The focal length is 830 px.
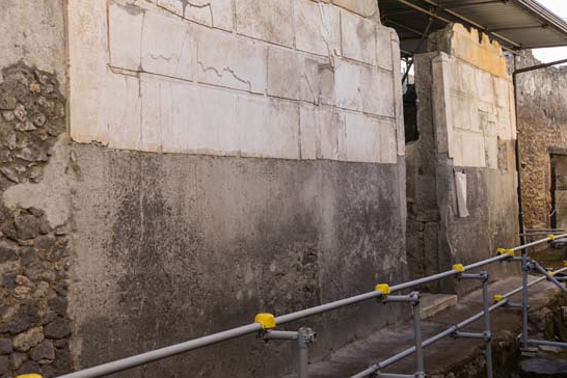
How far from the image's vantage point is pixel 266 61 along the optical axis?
20.0ft

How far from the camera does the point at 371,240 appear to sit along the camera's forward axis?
754cm

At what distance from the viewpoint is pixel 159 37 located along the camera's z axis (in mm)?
5015

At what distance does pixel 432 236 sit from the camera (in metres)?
9.75

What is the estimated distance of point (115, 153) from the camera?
15.2ft

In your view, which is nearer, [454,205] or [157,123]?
[157,123]

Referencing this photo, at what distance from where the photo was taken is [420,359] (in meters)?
4.94

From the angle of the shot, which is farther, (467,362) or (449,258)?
(449,258)

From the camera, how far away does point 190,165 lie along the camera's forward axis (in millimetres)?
5269

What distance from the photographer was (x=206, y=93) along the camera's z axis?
17.8 ft

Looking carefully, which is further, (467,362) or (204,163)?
(467,362)

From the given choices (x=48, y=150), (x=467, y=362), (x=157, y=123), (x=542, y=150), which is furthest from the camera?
(x=542, y=150)

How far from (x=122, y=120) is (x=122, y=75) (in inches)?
10.4

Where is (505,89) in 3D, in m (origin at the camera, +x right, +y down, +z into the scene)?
(3.17, -1.43, 12.15)

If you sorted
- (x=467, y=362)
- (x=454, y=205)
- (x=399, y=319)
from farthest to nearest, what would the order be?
1. (x=454, y=205)
2. (x=399, y=319)
3. (x=467, y=362)

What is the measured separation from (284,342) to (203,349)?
1.18 m

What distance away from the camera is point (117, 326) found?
4614 mm

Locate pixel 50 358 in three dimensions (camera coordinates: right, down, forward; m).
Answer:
(-1.17, 0.85, 4.17)

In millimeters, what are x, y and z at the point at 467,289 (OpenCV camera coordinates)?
(2157, 1170, 10044)

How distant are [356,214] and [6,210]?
3891mm

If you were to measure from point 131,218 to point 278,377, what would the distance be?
203 cm

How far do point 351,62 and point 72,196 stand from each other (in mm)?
3669

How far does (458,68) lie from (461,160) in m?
1.16
